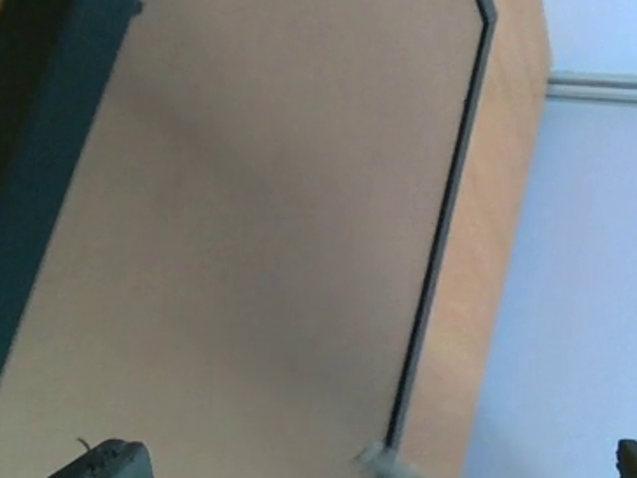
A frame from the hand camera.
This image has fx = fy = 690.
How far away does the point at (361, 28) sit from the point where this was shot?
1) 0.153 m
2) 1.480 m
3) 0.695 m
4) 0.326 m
4)
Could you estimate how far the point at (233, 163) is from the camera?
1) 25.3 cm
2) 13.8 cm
1)
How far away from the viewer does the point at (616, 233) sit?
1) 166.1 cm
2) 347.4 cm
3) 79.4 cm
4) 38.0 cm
3)
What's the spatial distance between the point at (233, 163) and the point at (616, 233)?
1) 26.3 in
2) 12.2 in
1)
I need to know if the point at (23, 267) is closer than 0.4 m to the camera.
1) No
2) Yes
2)
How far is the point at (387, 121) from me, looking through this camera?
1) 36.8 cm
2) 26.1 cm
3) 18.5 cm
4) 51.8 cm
1)
